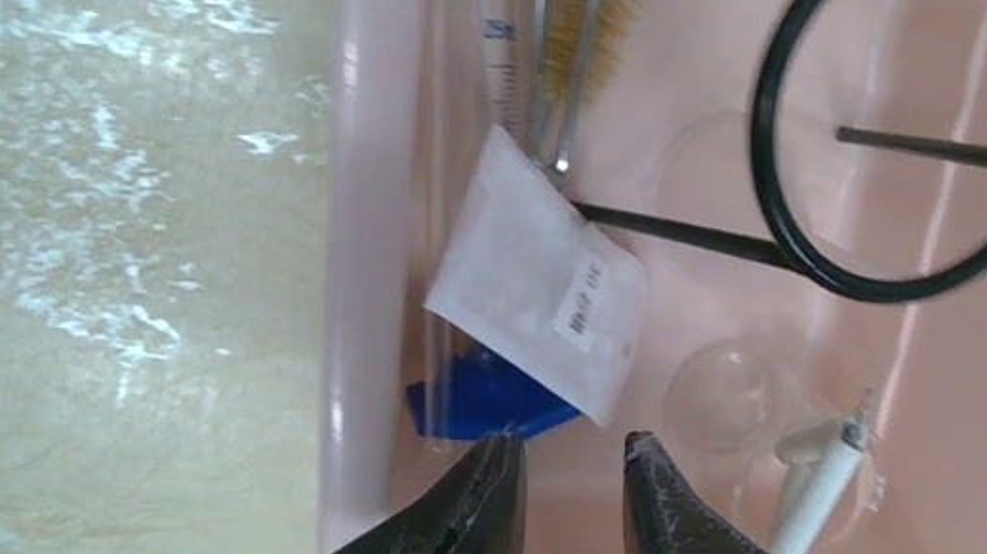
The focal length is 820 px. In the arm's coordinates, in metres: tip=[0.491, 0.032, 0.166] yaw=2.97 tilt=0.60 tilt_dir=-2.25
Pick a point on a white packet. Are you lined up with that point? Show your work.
White packet: at (540, 275)
Spot straight below the gripper: (489, 310)
Gap right in the picture: about 0.018 m
Gap up in the picture: about 0.005 m
Picture right, in the arm's axes = (cos(yaw), sin(yaw)) = (cos(2.97), sin(2.97)) = (-0.985, 0.171)
Picture up, in the arm's axes = (-sin(yaw), cos(yaw)) = (-0.171, -0.985)
Move = gap right * picture right + gap up * picture up = 0.018 * (-0.985, 0.171) + 0.005 * (-0.171, -0.985) = (-0.019, -0.002) m
Goal = tip + move = (0.491, 0.032) + (-0.019, -0.002) = (0.472, 0.030) m
Length of the move = sqrt((-0.019)^2 + (-0.002)^2) = 0.019 m
Lined up (within 0.02 m)? 0.019 < 0.02, so yes
